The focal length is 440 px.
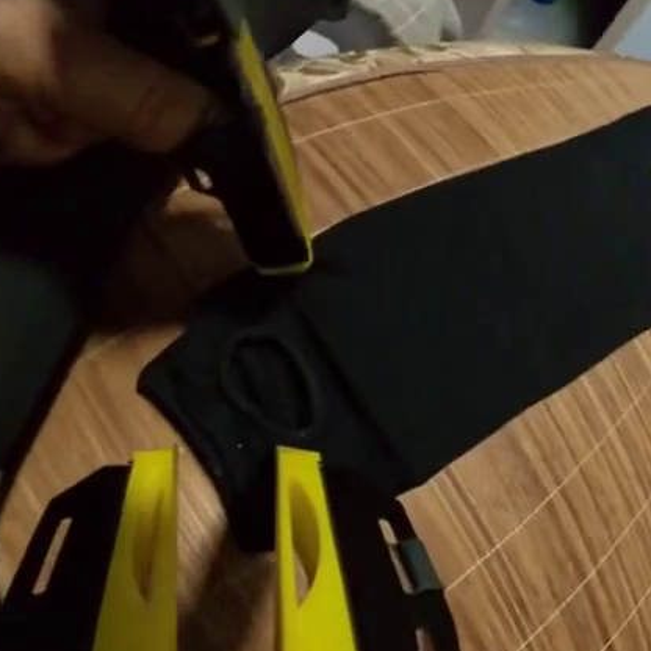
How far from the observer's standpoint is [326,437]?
24.7cm

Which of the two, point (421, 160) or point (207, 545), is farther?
point (421, 160)

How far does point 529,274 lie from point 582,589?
232 mm

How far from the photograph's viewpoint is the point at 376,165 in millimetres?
356

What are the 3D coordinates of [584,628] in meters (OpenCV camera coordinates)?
(0.212, 0.202, 0.252)

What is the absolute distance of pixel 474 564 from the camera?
0.248 metres

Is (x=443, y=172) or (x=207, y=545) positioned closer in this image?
(x=207, y=545)

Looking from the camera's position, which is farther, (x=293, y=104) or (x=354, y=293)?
(x=293, y=104)

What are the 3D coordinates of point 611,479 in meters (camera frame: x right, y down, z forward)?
(0.236, 0.102, 0.306)

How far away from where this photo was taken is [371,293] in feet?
0.924

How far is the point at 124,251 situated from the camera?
28.0 centimetres

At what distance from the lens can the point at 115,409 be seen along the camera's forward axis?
238 mm

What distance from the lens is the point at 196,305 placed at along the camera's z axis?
0.895 ft

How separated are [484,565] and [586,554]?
99 millimetres

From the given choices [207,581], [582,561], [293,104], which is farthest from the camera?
[293,104]

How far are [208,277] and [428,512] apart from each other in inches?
8.02

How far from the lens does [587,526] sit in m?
0.284

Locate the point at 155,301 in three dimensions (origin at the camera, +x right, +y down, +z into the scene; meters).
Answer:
(-0.106, -0.019, 0.271)

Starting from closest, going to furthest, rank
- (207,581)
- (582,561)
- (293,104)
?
(207,581), (582,561), (293,104)

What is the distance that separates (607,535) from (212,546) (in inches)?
11.92

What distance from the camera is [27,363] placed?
0.189 metres

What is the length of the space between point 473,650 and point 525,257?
0.900 feet

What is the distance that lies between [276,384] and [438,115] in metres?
0.319
